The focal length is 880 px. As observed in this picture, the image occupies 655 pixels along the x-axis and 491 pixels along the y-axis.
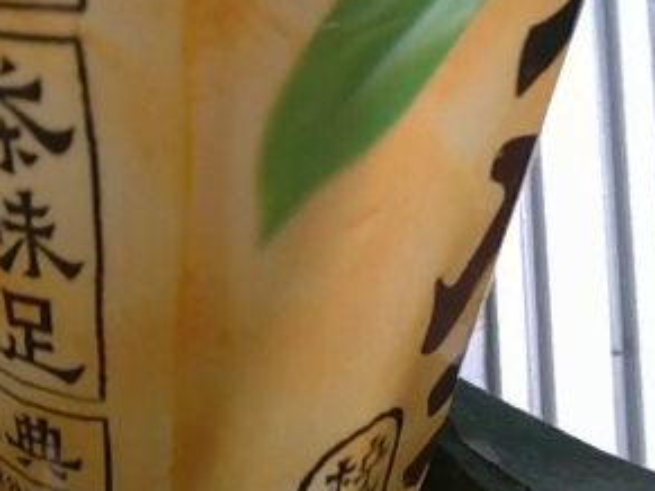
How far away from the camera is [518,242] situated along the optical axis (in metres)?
0.332

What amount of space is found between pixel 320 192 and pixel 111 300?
0.016 meters

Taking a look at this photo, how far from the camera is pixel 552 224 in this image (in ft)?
1.091

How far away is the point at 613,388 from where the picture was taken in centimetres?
33.5

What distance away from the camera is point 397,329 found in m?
0.070

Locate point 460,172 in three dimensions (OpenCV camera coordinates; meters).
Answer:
(0.009, -0.005, 0.064)

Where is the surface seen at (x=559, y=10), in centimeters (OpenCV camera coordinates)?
(1.5, -1.6, 6.1)

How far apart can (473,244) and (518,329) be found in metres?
0.268

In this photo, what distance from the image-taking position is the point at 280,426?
0.227 ft

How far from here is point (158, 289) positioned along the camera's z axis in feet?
0.199

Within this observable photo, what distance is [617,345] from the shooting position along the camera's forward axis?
0.335 m

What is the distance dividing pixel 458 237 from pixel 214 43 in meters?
0.025

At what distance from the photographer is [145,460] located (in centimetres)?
6.8

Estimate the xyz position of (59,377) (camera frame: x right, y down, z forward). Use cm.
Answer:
(-2.0, 1.0, 6.5)

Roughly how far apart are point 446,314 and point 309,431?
15 mm

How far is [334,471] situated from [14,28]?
0.145 ft

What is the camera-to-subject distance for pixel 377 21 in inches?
2.16

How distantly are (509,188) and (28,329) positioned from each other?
38 millimetres
